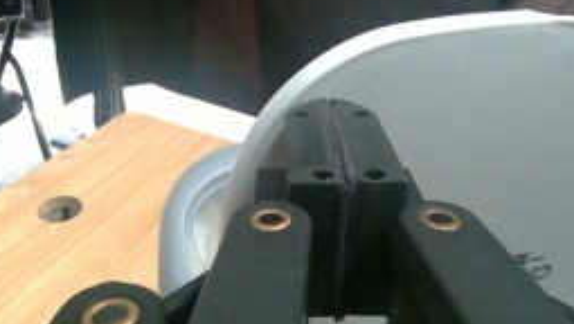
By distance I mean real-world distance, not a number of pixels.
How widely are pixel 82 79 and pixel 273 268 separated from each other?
169.9 cm

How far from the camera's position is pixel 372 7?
135.6cm

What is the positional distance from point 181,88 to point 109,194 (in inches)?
47.63

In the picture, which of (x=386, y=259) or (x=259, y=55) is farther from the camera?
(x=259, y=55)

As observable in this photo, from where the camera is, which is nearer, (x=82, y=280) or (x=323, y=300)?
(x=323, y=300)

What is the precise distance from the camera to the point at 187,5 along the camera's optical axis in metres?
1.589

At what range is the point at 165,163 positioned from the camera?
0.684 m

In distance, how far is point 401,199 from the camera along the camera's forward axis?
7.8 centimetres

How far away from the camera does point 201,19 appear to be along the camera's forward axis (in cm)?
159.6

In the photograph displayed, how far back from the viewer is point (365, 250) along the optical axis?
3.20 inches

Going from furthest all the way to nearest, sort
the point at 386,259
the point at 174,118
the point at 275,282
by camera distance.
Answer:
the point at 174,118
the point at 386,259
the point at 275,282

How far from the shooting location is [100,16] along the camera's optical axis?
58.16 inches

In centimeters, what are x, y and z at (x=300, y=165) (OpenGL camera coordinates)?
(0.2, 0.0, -8.4)

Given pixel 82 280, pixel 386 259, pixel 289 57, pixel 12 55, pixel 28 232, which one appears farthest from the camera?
pixel 289 57

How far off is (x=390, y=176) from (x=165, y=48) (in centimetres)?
173.9

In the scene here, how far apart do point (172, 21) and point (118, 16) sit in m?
0.183

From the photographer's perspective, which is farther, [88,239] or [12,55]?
[12,55]

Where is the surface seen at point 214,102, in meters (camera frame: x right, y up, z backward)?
(-0.259, 0.216, -1.741)

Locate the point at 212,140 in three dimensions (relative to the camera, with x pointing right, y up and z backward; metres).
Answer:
(-0.114, 0.034, -0.748)

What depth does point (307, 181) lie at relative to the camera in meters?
0.079

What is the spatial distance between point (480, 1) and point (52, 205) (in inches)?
43.80

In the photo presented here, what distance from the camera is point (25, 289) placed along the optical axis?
481 mm

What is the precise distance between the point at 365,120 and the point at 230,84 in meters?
1.613
